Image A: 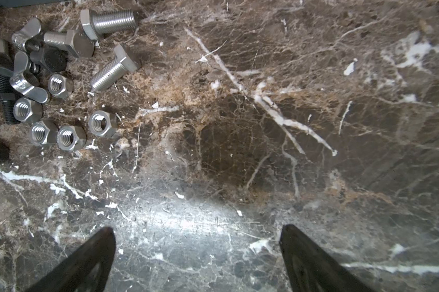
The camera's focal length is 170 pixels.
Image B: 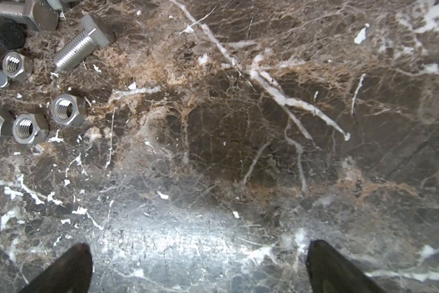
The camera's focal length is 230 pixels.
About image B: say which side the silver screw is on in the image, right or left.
Left.

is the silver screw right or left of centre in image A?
Left.

